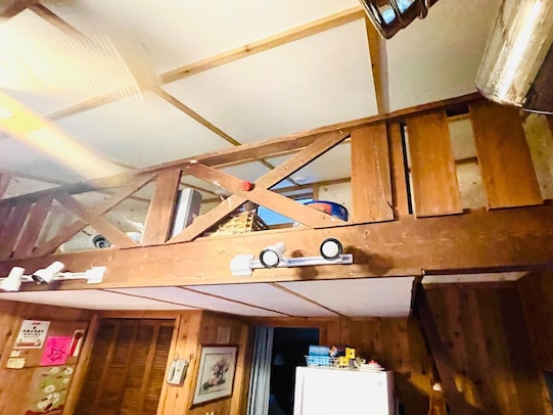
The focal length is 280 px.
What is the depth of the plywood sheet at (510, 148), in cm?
99.3
